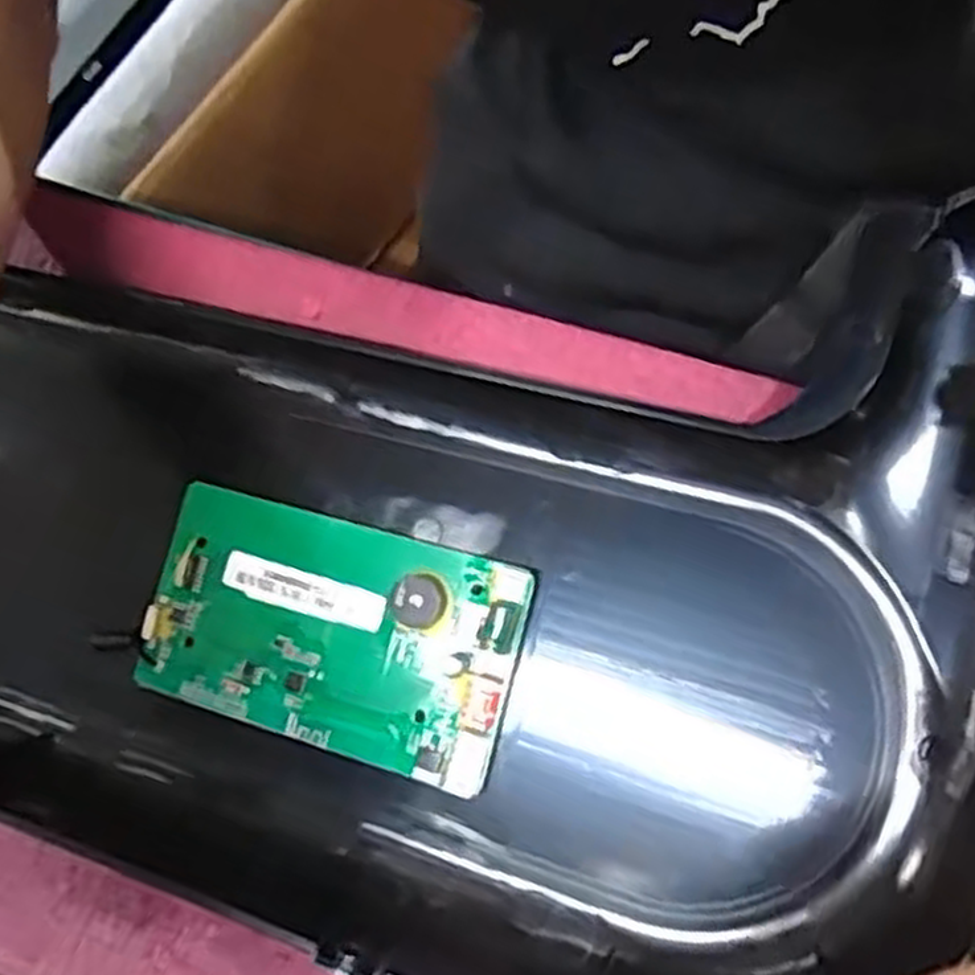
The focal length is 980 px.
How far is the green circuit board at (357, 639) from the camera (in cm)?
27.0
